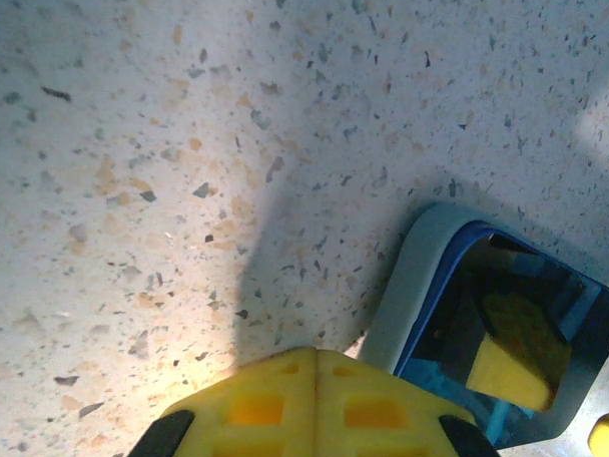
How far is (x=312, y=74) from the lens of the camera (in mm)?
70

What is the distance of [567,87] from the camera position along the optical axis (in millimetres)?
119

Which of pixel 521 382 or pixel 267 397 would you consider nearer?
pixel 267 397

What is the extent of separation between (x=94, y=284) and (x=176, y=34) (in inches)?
1.55

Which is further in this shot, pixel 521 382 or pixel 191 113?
pixel 521 382

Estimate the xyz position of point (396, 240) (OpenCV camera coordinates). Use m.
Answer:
(0.023, 0.003, 0.097)

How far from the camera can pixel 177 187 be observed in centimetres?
6.3

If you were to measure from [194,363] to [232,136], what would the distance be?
4.3 centimetres

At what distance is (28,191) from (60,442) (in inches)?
1.70

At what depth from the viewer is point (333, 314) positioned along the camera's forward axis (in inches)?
3.64

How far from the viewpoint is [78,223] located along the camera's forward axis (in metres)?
0.06

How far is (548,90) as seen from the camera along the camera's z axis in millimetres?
114

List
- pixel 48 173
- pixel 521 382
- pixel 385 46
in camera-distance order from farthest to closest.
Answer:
pixel 521 382 → pixel 385 46 → pixel 48 173

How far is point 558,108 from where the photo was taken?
0.12 metres

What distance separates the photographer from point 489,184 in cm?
11.2

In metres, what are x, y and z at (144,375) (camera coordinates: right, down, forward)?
(-0.029, 0.026, 0.070)

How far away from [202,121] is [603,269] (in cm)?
21.5

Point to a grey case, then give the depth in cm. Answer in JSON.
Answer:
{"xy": [415, 291], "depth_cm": 8.8}
